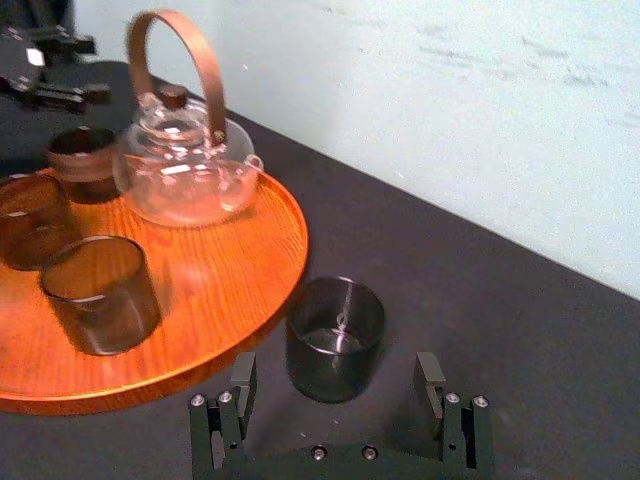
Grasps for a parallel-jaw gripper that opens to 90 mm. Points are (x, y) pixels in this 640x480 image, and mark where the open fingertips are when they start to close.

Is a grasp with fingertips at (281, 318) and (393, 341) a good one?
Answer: Yes

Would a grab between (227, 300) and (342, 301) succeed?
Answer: No

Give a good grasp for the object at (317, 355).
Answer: [[272, 331], [395, 349]]

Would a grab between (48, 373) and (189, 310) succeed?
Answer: No

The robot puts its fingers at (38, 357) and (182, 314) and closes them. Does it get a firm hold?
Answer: No

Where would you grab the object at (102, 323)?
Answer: [[36, 320], [166, 272]]

